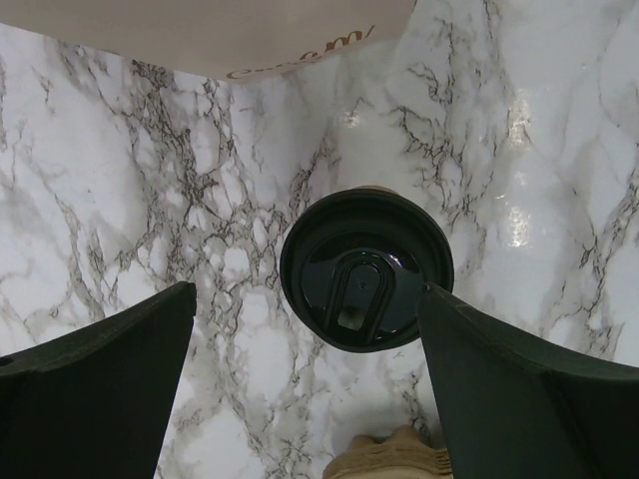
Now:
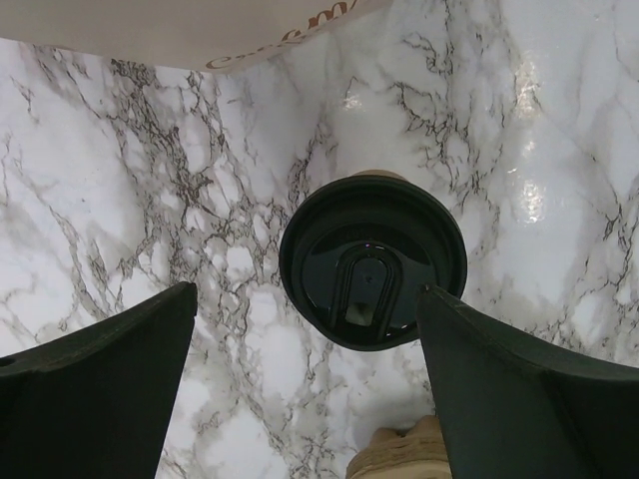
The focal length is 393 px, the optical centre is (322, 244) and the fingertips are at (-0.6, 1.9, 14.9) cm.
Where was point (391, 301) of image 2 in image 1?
[382, 307]
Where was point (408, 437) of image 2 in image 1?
[385, 444]
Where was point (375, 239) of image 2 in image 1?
[372, 247]
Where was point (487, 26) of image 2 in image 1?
[486, 63]
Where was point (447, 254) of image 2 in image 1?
[436, 267]
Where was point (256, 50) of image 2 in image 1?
[274, 66]
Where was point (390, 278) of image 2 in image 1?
[383, 285]
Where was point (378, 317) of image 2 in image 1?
[369, 321]
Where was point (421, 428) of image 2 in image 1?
[398, 437]
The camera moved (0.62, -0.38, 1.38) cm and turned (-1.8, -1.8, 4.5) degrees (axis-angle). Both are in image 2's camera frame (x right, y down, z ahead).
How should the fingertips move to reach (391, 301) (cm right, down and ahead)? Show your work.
Same point in image 1: (382, 307)
Lens distortion: small
Without the rotation = (382, 307) rotated by (1.8, 1.8, -4.5) degrees = (399, 289)
Parallax in y = 289 - 301 = -12 px
Pixels from centre = 289 - 244 = 45 px
Depth = (focal length * move down - pixels from centre * move ahead) / parallax = (393 * (-0.38) - 45 * 1.38) / (-12) = (-149.34 - 62.1) / (-12) = -211.44 / (-12) = 17.6 cm
Right of the camera = (x - centre x) * depth / focal length = (391 - 322) * 17.6 / 393 = 3.1 cm
Down from the camera = (y - centre y) * depth / focal length = (301 - 244) * 17.6 / 393 = 2.6 cm
Offset = (right, down, depth) - fingertips = (3.1, 2.6, 17.6) - (-0.6, 1.9, 14.9) = (3.7, 0.7, 2.7) cm
Between the fingers? no
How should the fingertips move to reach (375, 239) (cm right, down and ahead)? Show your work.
Same point in image 1: (372, 247)
Lens distortion: small
Without the rotation = (372, 247) rotated by (1.8, 1.8, -4.5) degrees = (384, 230)
Parallax in x = 384 - 375 = 9 px, too small to triangulate
Depth: about 16.7 cm
Right of the camera = (x - centre x) * depth / focal length = (375 - 322) * 16.7 / 393 = 2.3 cm
Down from the camera = (y - centre y) * depth / focal length = (239 - 244) * 16.7 / 393 = -0.2 cm
Offset = (right, down, depth) - fingertips = (2.3, -0.2, 16.7) - (-0.6, 1.9, 14.9) = (2.9, -2.1, 1.8) cm
Between the fingers? no
